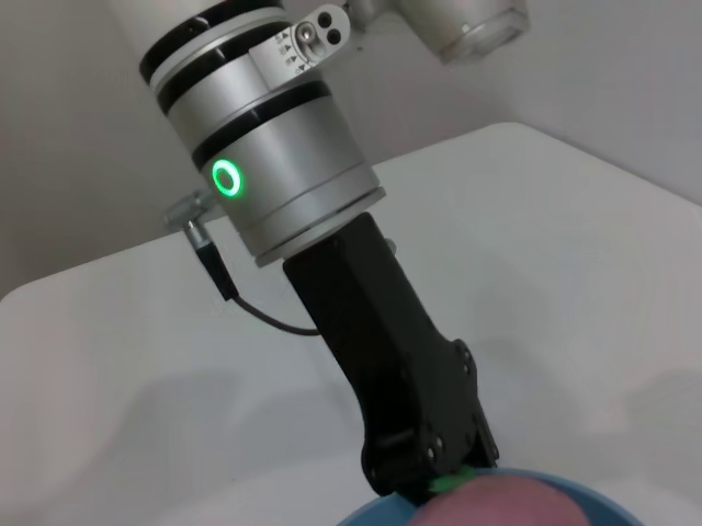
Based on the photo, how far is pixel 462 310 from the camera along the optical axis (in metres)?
0.544

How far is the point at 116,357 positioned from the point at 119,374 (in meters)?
0.024

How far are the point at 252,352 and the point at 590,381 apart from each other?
10.72 inches

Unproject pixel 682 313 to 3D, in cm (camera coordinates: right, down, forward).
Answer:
(23.9, 3.7, 49.4)

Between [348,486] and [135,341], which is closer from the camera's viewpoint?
[348,486]

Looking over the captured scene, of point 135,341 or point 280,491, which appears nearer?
point 280,491

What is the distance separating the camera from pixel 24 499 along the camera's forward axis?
498mm

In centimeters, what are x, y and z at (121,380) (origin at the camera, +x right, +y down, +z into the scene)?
(-20.5, 10.1, 57.9)

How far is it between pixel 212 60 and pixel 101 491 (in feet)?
1.168

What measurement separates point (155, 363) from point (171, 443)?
0.100 meters

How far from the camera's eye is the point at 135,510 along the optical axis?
0.468 metres

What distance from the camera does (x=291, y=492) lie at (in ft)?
1.467

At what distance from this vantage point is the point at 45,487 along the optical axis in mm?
504

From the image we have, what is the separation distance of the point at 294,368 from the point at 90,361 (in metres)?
0.206

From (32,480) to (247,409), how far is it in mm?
171

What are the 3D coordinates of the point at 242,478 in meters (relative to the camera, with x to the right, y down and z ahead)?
(-0.081, 0.150, 0.466)

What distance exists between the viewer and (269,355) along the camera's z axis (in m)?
0.558

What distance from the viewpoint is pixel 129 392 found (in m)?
0.564

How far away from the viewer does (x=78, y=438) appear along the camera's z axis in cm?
53.6

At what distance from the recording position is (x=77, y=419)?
0.554 m
